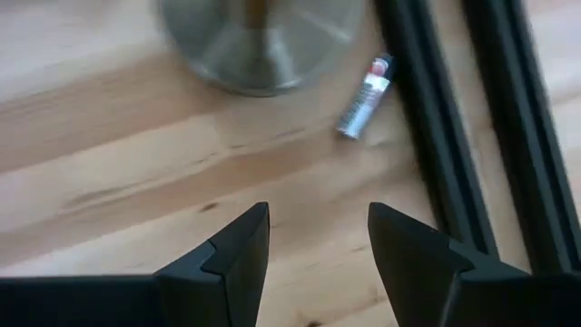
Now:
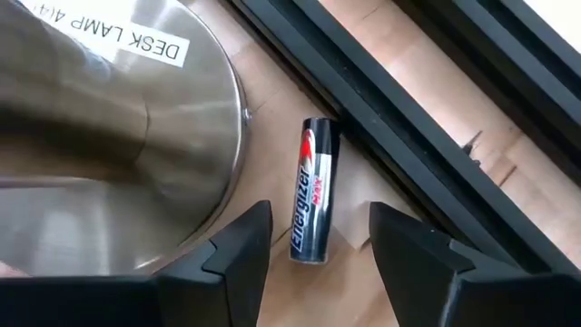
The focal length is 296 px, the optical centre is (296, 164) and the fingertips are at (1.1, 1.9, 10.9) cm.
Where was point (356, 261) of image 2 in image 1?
[367, 154]
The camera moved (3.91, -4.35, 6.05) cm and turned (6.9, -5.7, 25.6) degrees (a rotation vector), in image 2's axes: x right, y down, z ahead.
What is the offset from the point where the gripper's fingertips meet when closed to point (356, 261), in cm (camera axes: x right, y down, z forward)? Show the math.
Same point in image 1: (367, 154)
Lens distortion: small
Without the rotation = (367, 154) rotated by (-6.9, 5.7, -25.6) degrees = (394, 152)
Parallax in y = 152 − 261 = -109 px
Pixels from centre = 152 − 164 = -12 px
Depth = (focal length × move down − pixels from centre × move ahead) ÷ parallax = (296 × (-4.35) − (-12) × 6.05) ÷ (-109) = (-1287.6 − (-72.6)) ÷ (-109) = -1215 ÷ (-109) = 11.1 cm
Right of the camera = (x − centre x) × depth ÷ focal length = (356 − 296) × 11.1 ÷ 296 = 2.2 cm
Down from the camera = (y − centre y) × depth ÷ focal length = (261 − 164) × 11.1 ÷ 296 = 3.6 cm
Offset = (right, down, depth) − fingertips = (2.2, 3.6, 11.1) − (1.1, 1.9, 10.9) = (1.1, 1.7, 0.2) cm
If I closed now, would that point be between the fingertips? no
